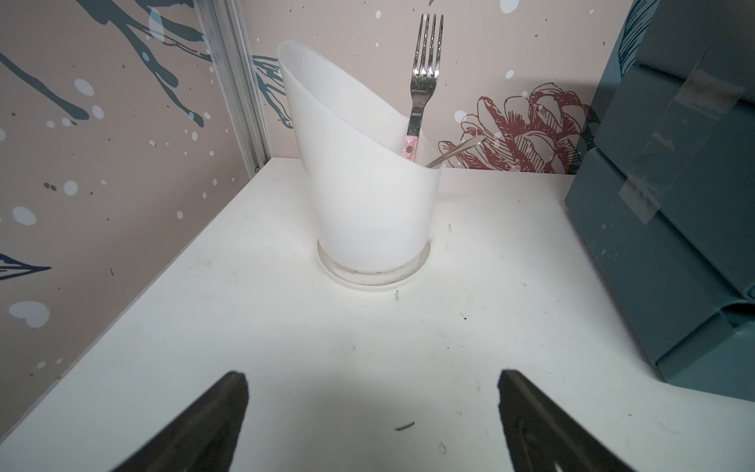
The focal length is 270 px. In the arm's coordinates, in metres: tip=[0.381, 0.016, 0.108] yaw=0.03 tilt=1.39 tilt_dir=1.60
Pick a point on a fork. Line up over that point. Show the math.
Fork: at (423, 76)
Spot straight below the gripper: (374, 466)
Error right in the picture ≈ 0.046 m
Error up in the picture ≈ 0.219 m
Picture right, in the arm's axes = (cos(yaw), sin(yaw)) = (cos(0.03), sin(0.03)) = (1.000, 0.030)
Picture up, in the arm's axes = (-sin(yaw), cos(yaw)) = (-0.030, 1.000)
Move = error right * picture right + error up * picture up = 0.046 * (1.000, 0.030) + 0.219 * (-0.030, 1.000) = (0.039, 0.220) m
New position = tip + move = (0.381, 0.016) + (0.039, 0.220) = (0.420, 0.236) m
Distance to move = sqrt(0.039^2 + 0.220^2) = 0.223 m
Lined up to begin with (within 0.02 m)? 0.223 >= 0.02, so no
